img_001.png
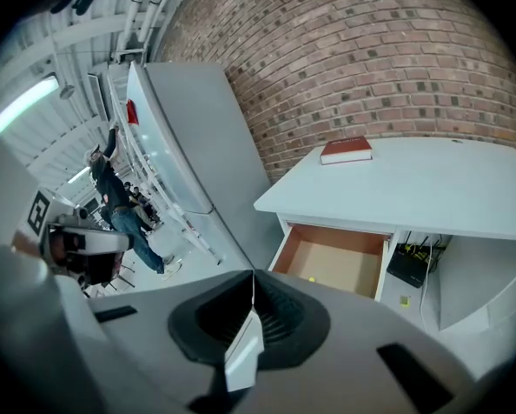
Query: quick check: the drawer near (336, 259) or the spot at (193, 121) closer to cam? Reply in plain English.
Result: The drawer near (336, 259) is nearer.
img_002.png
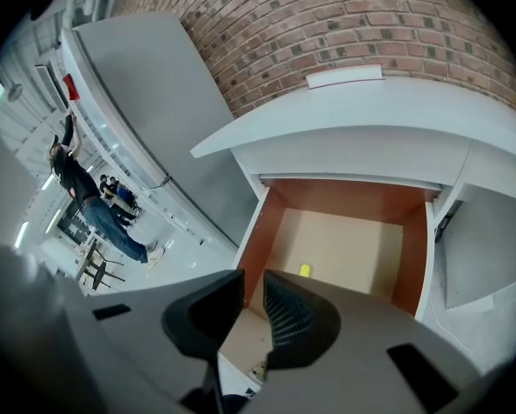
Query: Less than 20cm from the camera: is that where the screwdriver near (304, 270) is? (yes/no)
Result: no
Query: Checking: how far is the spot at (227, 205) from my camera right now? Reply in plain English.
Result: 70.7cm, roughly.
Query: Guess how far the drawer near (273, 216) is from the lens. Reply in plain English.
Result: It's 30.5cm away.
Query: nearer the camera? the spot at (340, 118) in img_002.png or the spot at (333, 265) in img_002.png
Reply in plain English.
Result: The spot at (340, 118) in img_002.png.
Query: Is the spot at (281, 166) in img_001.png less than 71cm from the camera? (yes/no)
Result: no
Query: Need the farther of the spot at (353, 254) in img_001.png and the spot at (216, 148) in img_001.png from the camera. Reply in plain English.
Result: The spot at (216, 148) in img_001.png is further.
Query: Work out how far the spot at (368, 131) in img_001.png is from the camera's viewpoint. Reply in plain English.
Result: It's about 48.5cm away.
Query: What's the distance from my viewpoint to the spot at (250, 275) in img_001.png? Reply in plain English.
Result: Depth: 9.6cm.
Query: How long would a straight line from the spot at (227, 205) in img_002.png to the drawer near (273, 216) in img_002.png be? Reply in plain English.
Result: 45.3cm or so.
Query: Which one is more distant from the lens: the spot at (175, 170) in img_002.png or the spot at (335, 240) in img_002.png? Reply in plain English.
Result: The spot at (175, 170) in img_002.png, by depth.
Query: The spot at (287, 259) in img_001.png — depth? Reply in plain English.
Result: That's 43.6cm.
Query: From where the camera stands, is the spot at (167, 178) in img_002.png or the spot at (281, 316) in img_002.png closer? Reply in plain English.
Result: The spot at (281, 316) in img_002.png is closer to the camera.
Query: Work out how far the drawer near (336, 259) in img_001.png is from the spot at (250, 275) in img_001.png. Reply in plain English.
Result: Close to 40.7cm.
